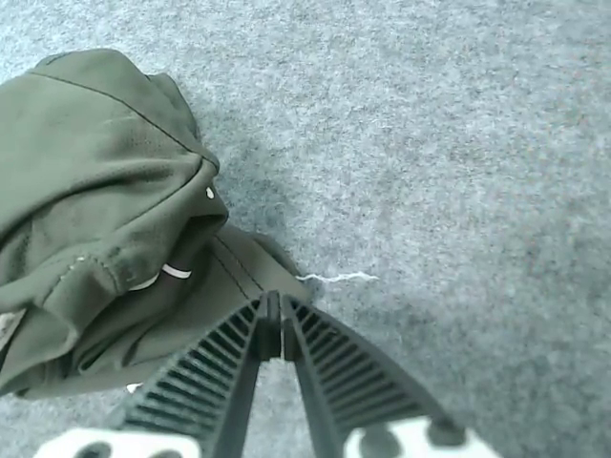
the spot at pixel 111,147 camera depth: 5.4 inches
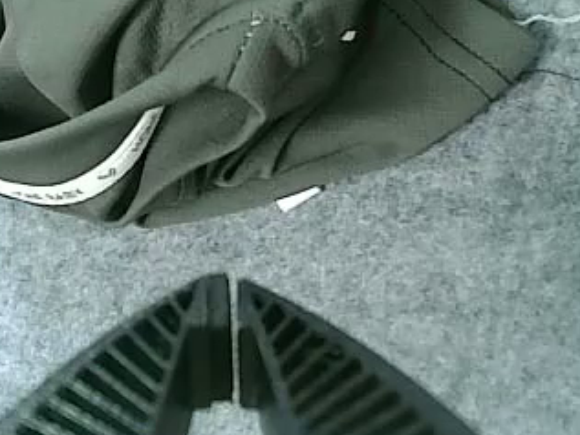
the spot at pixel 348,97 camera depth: 8.8 inches
